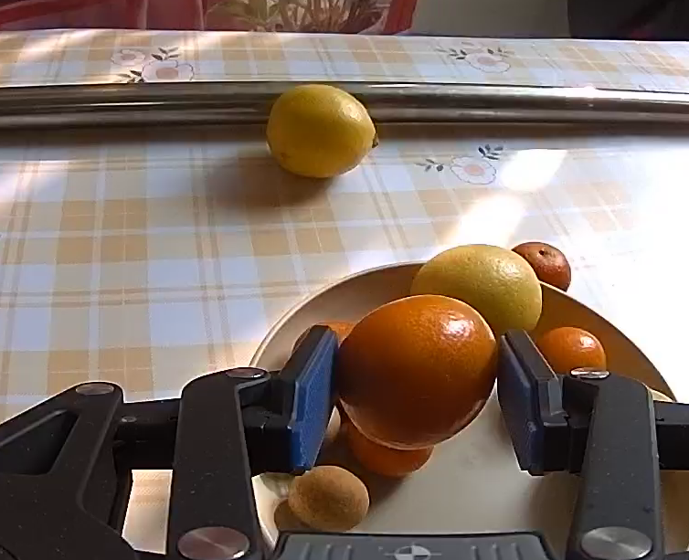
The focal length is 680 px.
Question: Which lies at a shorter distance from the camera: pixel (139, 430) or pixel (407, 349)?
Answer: pixel (139, 430)

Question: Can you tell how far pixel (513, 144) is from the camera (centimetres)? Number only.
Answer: 46.6

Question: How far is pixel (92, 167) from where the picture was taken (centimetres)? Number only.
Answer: 38.6

